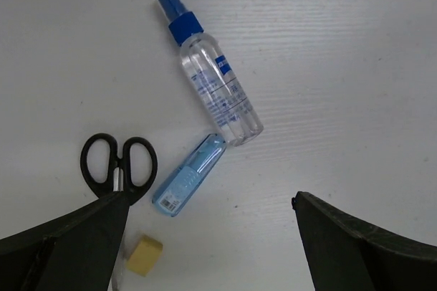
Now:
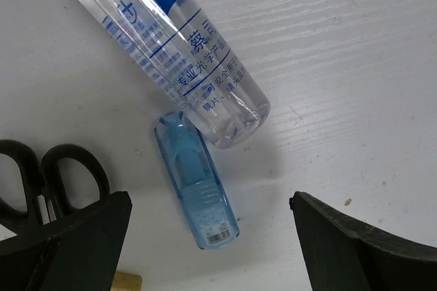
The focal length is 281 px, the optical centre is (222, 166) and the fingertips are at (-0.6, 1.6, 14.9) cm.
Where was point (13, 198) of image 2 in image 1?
[98, 171]
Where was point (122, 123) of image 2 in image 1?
[179, 130]
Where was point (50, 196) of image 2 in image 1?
[123, 168]
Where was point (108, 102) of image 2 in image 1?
[174, 118]
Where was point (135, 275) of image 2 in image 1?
[158, 241]
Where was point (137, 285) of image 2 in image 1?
[159, 246]
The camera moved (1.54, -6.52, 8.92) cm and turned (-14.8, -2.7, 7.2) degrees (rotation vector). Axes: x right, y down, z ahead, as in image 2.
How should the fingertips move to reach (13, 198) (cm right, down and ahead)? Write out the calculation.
In image 1: (98, 171)
Lens distortion: small
With the camera's turn undone = (98, 171) rotated by (14.8, 2.7, -7.2) degrees = (108, 113)
Parallax in x = 108 − 13 = 95 px
Pixels from centre = 108 − 222 = -114 px
Depth = (focal length × move right − pixels from centre × move ahead) ÷ parallax = (281 × 1.54 − (-114) × 8.92) ÷ 95 = (432.74 − (-1016.88)) ÷ 95 = 1449.62 ÷ 95 = 15.3 cm
Right of the camera = (x − centre x) × depth ÷ focal length = (13 − 222) × 15.3 ÷ 281 = -11.4 cm
Down from the camera = (y − centre y) × depth ÷ focal length = (198 − 166) × 15.3 ÷ 281 = 1.7 cm
Offset = (right, down, depth) − fingertips = (-11.4, 1.7, 15.3) − (-0.6, 1.6, 14.9) = (-10.8, 0.1, 0.4) cm
Between the fingers? no
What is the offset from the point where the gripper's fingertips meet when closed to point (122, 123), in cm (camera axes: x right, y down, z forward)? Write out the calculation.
In image 1: (179, 130)
Lens distortion: small
With the camera's turn undone = (179, 130) rotated by (14.8, 2.7, -7.2) degrees = (181, 58)
Parallax in y = 58 − 123 = -65 px
Pixels from centre = 58 − 166 = -108 px
Depth = (focal length × move down − pixels from centre × move ahead) ÷ parallax = (281 × (-6.52) − (-108) × 8.92) ÷ (-65) = (-1832.12 − (-963.36)) ÷ (-65) = -868.76 ÷ (-65) = 13.4 cm
Right of the camera = (x − centre x) × depth ÷ focal length = (122 − 222) × 13.4 ÷ 281 = -4.8 cm
Down from the camera = (y − centre y) × depth ÷ focal length = (123 − 166) × 13.4 ÷ 281 = -2.1 cm
Offset = (right, down, depth) − fingertips = (-4.8, -2.1, 13.4) − (-0.6, 1.6, 14.9) = (-4.2, -3.7, -1.5) cm
Between the fingers? no
